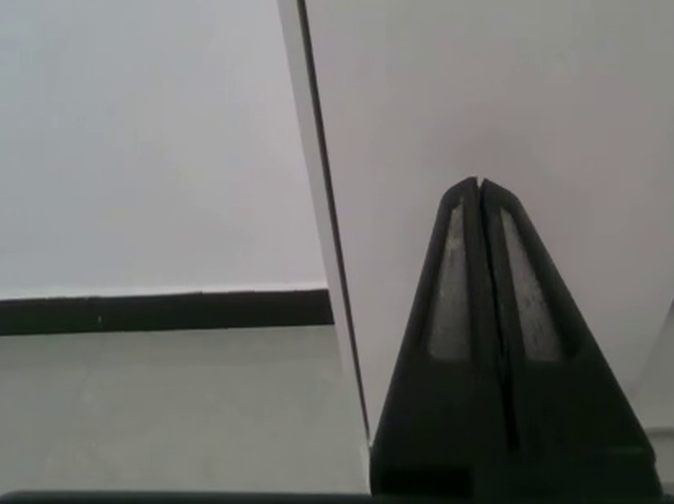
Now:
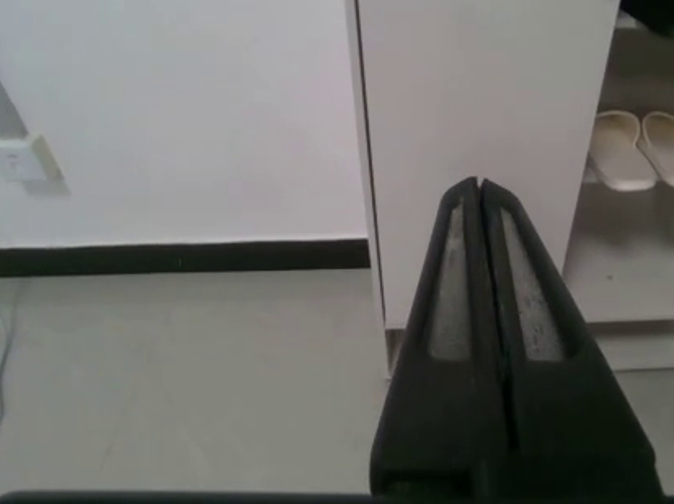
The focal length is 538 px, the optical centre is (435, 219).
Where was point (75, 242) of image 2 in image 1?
out of view
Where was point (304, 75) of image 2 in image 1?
[241, 64]
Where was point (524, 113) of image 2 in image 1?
[607, 126]
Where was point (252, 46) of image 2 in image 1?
[158, 19]
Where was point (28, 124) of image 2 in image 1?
out of view
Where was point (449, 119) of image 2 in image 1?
[463, 139]
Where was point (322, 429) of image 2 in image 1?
out of view
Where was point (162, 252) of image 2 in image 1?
[67, 307]
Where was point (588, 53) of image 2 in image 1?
out of view
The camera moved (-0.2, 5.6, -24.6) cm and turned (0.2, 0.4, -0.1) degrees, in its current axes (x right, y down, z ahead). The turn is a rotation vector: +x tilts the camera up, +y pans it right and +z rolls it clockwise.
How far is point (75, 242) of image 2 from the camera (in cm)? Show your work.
In image 1: out of view, so can't triangulate
Depth ≈ 90.0 cm
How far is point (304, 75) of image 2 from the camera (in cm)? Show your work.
In image 1: (241, 64)
Lens distortion: small
With the camera's turn undone = (241, 64) rotated by (-0.2, -0.4, 0.1) degrees = (237, 65)
Shift in x = 237 - 304 = -67 px
Pixels from centre = 237 - 435 = -198 px
Depth = (focal length · move right - pixels from centre · move ahead) / shift = (538 · (-0.2) - (-198) · (-24.6)) / (-67) = (-107.6 - 4870.8) / (-67) = -4978.4 / (-67) = 74.3 cm
